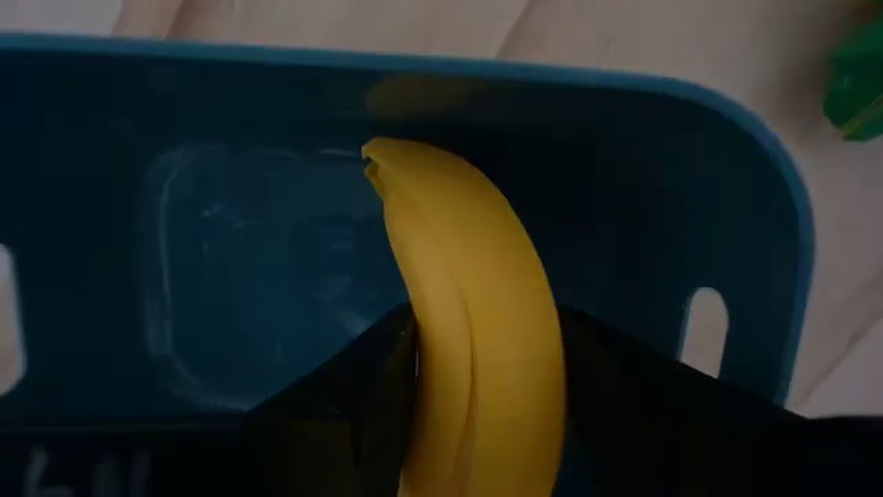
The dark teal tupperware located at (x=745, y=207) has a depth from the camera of eight centimetres.
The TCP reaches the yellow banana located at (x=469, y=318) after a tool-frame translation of one centimetre to the left, one centimetre up and two centimetres back.
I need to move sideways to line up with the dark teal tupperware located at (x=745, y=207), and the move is four centimetres to the right.
